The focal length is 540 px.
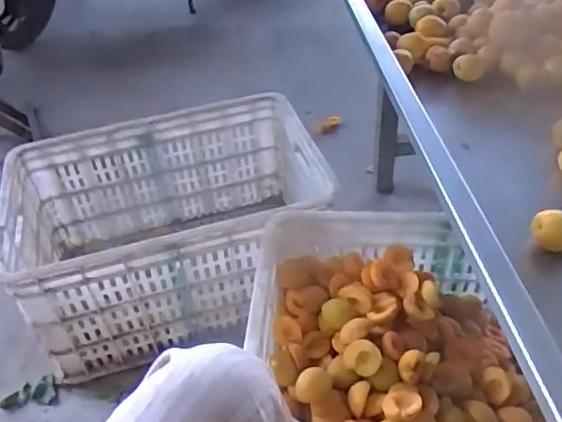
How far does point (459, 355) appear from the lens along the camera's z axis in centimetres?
72.8

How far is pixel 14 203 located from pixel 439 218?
2.492 feet

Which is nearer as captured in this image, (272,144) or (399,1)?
(399,1)

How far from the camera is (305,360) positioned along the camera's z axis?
72.5cm

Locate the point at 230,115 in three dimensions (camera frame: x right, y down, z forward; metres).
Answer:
(-0.100, -0.187, 1.053)

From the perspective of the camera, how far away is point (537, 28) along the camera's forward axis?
78.3 cm

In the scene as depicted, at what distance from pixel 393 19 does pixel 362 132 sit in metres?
0.37

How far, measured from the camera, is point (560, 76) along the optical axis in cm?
74.4

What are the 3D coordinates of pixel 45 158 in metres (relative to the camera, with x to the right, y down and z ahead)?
(-0.420, -0.093, 0.948)

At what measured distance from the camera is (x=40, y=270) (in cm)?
73.5

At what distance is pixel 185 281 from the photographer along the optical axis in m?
0.85

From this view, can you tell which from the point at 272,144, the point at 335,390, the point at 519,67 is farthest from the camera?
the point at 272,144

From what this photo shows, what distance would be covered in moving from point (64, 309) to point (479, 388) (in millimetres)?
597

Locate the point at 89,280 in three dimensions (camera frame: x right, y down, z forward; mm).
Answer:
(-280, 101, 780)

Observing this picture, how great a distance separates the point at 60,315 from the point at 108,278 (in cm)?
10.2

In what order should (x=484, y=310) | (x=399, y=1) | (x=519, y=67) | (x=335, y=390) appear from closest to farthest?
(x=335, y=390)
(x=519, y=67)
(x=484, y=310)
(x=399, y=1)

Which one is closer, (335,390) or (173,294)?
(335,390)

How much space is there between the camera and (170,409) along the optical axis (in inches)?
13.54

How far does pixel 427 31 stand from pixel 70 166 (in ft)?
2.17

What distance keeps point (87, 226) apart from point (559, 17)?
899 mm

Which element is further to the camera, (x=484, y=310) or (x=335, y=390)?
(x=484, y=310)

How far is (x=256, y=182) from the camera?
45.67 inches

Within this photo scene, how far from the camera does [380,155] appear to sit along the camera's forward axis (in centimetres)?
123.8
